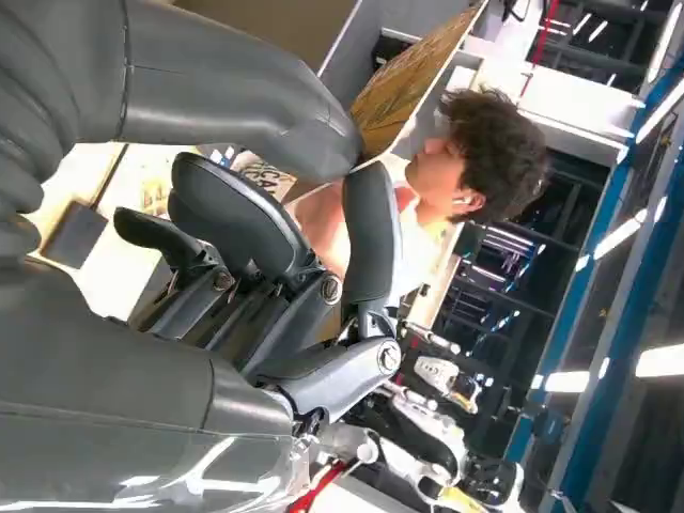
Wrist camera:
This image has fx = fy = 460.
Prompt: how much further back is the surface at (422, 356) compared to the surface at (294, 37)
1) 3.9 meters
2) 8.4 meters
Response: 1) 3.9 meters

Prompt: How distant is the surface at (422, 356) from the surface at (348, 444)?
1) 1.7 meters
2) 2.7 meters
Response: 2) 2.7 meters

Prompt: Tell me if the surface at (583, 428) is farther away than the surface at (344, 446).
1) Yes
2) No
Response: 1) Yes

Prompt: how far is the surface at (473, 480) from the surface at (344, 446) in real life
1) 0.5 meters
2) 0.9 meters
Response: 1) 0.5 meters

